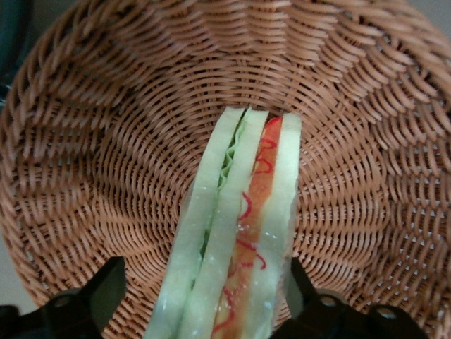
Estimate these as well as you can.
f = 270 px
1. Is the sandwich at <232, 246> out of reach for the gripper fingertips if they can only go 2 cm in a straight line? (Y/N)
Y.
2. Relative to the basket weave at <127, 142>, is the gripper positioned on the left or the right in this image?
Right.
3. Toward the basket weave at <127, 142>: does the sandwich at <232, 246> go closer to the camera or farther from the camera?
Farther.
